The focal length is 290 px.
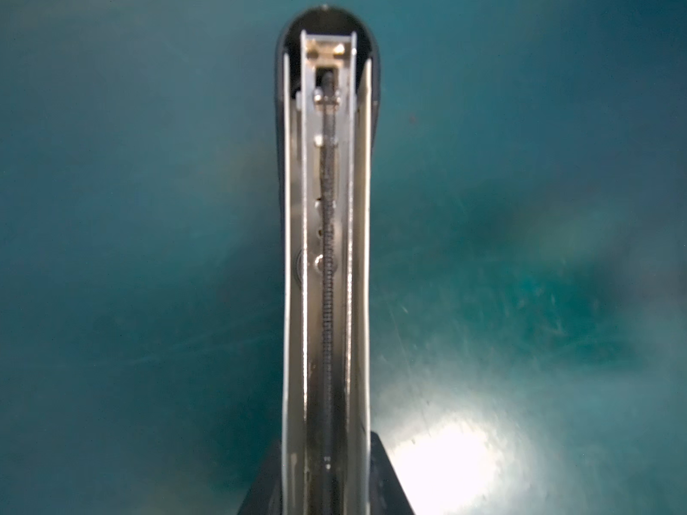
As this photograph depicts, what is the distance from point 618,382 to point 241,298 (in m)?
0.153

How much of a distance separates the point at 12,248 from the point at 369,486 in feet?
0.428

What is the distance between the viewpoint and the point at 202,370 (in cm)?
9.6

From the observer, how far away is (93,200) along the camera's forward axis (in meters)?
0.095

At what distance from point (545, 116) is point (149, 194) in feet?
0.514

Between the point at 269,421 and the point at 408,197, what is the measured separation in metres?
0.092

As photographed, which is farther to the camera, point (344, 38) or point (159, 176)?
point (159, 176)

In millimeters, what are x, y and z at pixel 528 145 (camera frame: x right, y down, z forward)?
(74, -42, 126)

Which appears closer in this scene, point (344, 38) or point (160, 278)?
point (344, 38)

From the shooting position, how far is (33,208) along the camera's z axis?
0.091 m

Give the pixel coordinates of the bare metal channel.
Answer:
[326, 267]

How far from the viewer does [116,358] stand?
9.1cm

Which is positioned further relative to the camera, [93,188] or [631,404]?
[631,404]

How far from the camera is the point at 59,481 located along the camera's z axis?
0.084 metres

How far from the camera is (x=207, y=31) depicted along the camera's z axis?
10.7cm

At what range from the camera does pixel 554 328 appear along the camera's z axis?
12.0 cm

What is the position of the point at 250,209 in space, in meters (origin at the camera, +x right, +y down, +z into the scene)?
(-0.034, -0.016, 0.104)

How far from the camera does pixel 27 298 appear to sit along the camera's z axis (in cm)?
8.8
